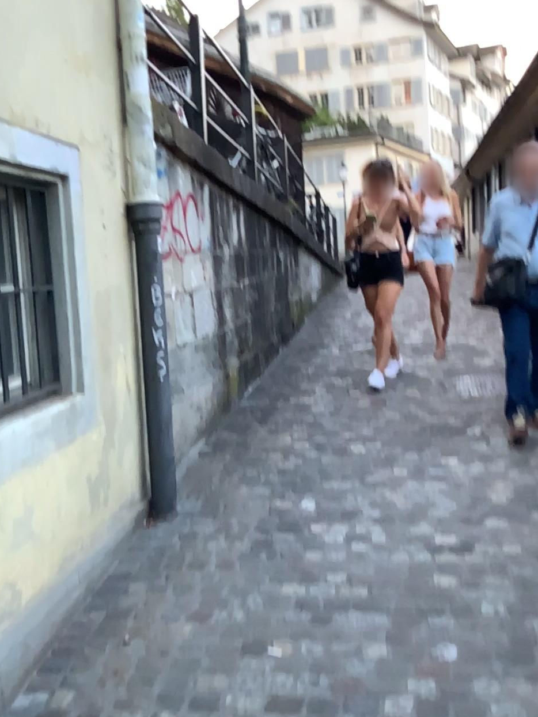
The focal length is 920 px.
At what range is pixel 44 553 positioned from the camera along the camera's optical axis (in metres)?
2.92

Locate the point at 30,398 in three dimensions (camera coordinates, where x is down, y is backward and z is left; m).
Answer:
(0.13, -3.02, 0.78)

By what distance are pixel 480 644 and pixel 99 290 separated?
1930 millimetres

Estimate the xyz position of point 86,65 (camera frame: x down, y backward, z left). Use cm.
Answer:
(-111, -348, 69)

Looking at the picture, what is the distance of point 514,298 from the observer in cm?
487

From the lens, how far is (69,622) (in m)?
3.00

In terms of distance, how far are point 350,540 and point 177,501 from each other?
3.02 ft

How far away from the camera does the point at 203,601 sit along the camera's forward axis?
3094mm

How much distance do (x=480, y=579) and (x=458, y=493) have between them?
90 cm

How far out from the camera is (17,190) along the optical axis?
3.00 m

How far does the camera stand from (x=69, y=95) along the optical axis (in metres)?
3.31

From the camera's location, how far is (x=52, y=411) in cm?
307

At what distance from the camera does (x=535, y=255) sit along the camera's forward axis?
16.0ft

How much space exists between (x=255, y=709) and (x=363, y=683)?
1.03ft

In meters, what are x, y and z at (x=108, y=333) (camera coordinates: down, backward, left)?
(-0.10, -3.69, 0.64)

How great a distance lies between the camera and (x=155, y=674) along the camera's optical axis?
104 inches
